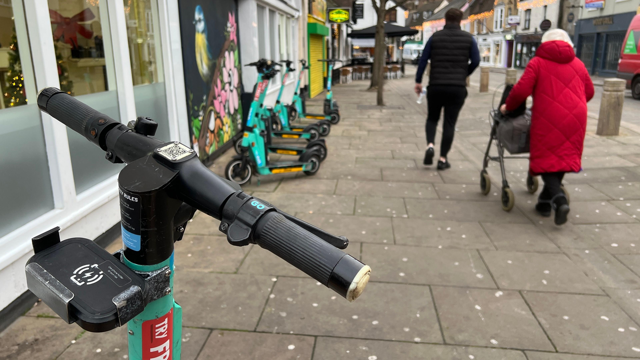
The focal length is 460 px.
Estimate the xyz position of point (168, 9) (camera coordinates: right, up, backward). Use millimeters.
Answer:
(-1736, 1957, -5316)

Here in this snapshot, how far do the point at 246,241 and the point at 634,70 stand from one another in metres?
19.7

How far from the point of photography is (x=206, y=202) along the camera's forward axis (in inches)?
36.4

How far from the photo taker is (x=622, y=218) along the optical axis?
15.3 ft

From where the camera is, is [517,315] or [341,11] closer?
[517,315]

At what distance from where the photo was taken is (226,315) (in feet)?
9.68

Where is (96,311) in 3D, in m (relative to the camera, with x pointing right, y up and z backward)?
(-0.42, -0.25, -0.88)

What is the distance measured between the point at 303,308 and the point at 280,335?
0.32 m

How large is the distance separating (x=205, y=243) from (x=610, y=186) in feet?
16.1

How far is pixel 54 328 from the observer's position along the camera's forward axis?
9.18ft

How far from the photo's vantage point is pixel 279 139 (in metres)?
9.05

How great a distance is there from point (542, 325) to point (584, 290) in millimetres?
670

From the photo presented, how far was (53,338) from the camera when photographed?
2.71 meters

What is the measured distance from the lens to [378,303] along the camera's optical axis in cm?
312

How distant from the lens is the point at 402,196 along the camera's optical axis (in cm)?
539

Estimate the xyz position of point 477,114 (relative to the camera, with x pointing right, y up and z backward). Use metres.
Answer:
(4.28, 1.79, -12.61)

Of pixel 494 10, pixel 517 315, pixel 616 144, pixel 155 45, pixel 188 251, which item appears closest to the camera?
pixel 517 315

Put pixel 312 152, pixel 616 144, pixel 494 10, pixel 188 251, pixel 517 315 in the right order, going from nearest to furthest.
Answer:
1. pixel 517 315
2. pixel 188 251
3. pixel 312 152
4. pixel 616 144
5. pixel 494 10

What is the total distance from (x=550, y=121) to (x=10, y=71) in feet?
14.4

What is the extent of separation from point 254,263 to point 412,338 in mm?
1455

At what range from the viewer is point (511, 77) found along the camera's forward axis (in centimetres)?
1395

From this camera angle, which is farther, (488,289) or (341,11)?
(341,11)

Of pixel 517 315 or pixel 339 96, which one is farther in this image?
pixel 339 96
